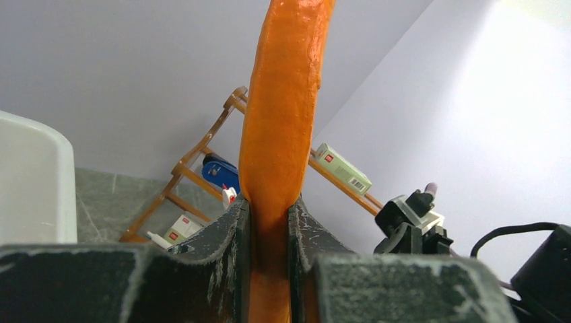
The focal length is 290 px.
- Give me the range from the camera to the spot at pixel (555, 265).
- 0.200 m
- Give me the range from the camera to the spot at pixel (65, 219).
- 0.275 m
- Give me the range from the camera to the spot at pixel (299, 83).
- 0.110 m
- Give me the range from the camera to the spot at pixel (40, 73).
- 0.423 m
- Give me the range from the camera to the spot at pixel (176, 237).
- 0.508 m
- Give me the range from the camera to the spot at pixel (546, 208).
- 0.617 m
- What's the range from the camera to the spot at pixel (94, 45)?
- 0.439 m
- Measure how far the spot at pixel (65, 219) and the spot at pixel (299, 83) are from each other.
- 0.284 m
